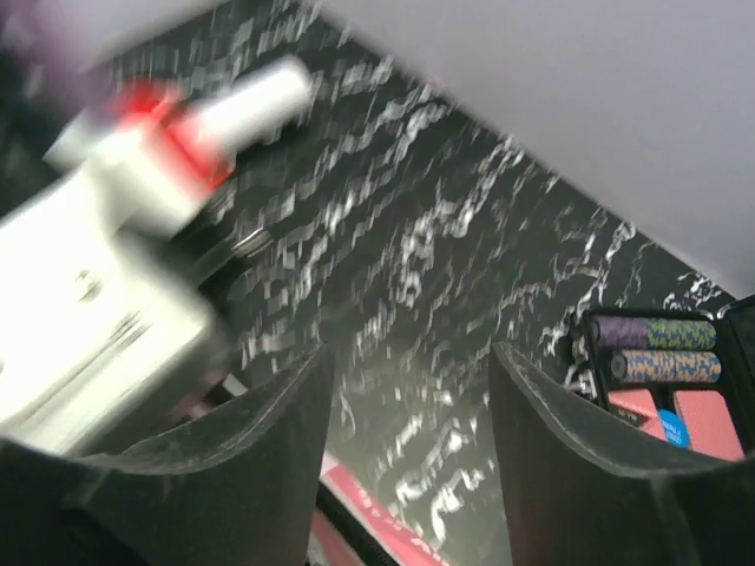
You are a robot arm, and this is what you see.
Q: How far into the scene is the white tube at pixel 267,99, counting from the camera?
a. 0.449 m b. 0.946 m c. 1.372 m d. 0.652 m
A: d
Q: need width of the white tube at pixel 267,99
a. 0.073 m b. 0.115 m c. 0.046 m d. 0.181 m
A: a
